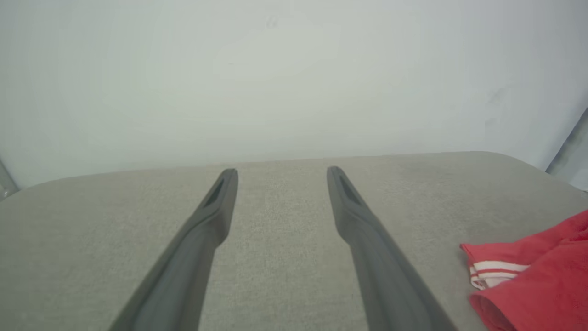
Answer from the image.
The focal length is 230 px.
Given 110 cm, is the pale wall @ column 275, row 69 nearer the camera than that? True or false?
true

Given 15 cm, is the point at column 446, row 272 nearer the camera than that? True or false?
false

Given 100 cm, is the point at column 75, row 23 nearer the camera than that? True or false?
true

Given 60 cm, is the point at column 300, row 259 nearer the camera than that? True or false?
true

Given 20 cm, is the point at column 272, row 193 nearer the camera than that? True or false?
false

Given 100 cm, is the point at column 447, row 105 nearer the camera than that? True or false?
true

